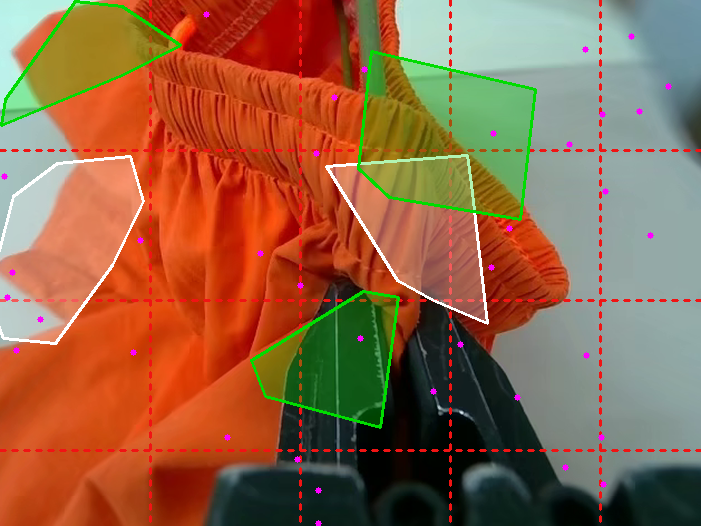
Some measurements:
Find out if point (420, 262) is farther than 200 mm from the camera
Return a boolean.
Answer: False
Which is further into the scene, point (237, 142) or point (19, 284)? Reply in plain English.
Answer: Point (19, 284), I'd say.
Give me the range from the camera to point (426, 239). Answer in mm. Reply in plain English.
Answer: About 72 mm.
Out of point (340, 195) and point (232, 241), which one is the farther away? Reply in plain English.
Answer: Point (232, 241) is further away.
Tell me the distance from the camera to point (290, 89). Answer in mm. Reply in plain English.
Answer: 76 mm, roughly.
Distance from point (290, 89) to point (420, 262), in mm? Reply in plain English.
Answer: The distance is about 38 mm.
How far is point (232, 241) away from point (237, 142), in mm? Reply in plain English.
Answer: Just about 27 mm.
